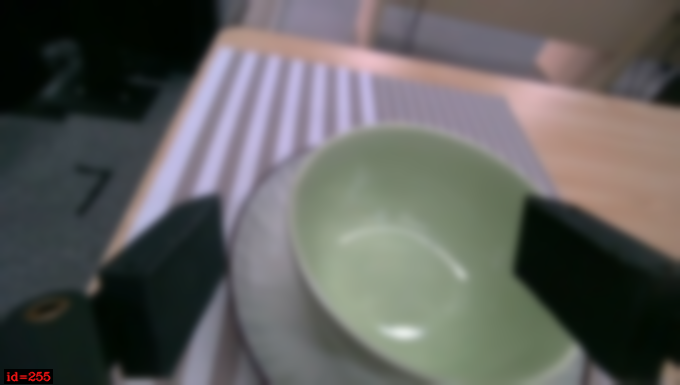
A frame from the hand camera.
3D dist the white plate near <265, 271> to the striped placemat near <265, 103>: 16.3 cm
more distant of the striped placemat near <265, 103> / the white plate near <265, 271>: the striped placemat
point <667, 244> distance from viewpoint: 27.0 cm
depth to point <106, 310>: 6.1 cm
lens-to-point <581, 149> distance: 33.8 cm
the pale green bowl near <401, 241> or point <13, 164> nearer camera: the pale green bowl near <401, 241>
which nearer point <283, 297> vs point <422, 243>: point <283, 297>
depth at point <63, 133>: 106.5 cm
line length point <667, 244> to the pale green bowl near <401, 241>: 22.9 cm
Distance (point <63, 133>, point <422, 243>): 126.3 cm
